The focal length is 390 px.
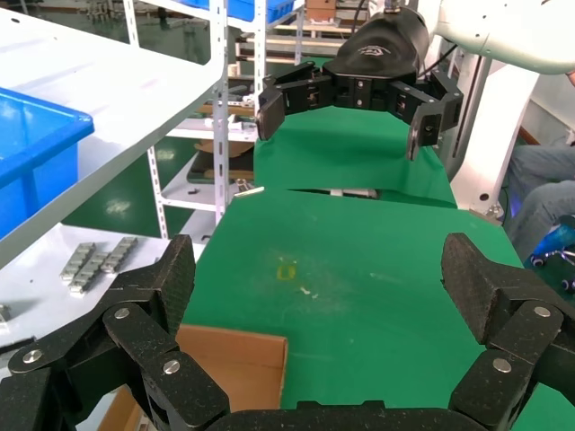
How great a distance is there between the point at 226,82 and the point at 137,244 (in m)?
0.444

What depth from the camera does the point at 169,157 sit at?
9.290ft

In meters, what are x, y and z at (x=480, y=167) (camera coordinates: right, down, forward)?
(0.960, -0.239, 1.938)

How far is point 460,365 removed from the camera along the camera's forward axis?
0.543 meters

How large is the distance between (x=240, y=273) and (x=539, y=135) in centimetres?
376.9

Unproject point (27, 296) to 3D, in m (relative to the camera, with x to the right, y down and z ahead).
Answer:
(-0.515, 0.161, 0.769)

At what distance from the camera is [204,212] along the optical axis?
87.33 inches

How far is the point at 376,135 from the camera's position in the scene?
1.340 meters

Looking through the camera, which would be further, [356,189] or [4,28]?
[356,189]

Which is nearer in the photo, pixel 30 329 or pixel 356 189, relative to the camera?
pixel 30 329

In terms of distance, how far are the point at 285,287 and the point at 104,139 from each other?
35.9 centimetres

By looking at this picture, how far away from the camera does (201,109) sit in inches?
66.00

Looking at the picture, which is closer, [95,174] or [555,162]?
[95,174]

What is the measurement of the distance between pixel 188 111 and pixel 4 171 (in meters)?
0.341

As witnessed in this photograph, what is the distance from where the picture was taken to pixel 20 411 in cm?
7.7

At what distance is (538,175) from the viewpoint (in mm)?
1947

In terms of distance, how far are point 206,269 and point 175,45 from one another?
14.788ft

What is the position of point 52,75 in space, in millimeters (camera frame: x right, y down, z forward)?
(-354, -210, 589)

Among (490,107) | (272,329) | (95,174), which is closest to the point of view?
(95,174)

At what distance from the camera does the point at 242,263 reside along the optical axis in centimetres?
70.7

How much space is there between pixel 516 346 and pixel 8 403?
0.112 m

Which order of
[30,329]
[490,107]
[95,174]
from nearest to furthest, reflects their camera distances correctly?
1. [95,174]
2. [30,329]
3. [490,107]

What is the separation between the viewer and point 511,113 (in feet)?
5.739
